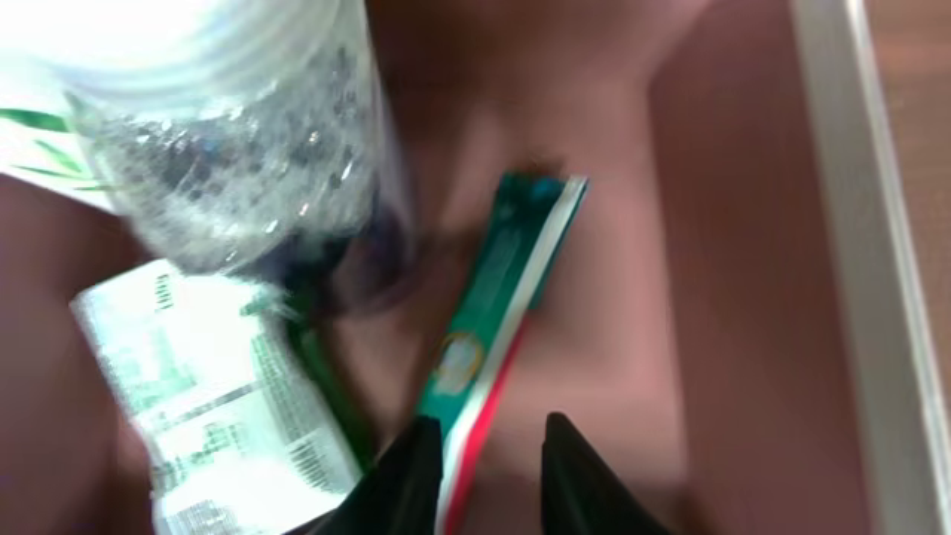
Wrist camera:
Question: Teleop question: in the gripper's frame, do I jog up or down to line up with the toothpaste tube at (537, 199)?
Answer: Up

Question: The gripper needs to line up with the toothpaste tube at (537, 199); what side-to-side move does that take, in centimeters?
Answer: Right: 1.9 centimeters

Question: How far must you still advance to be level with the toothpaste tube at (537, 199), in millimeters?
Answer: 75 millimeters

